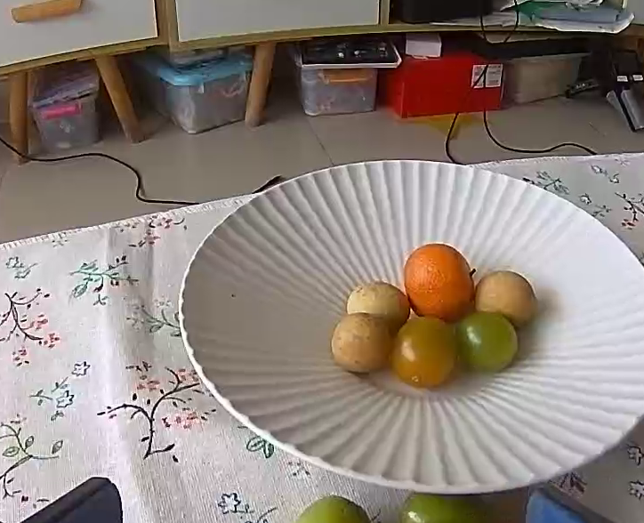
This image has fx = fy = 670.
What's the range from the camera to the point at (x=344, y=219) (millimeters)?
334mm.
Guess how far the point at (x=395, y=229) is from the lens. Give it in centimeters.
33.5cm.
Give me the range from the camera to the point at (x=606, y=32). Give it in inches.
45.3in.
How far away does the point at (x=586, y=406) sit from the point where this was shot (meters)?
0.230m.
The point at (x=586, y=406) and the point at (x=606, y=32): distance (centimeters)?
114.4cm.
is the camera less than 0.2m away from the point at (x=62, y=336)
No.
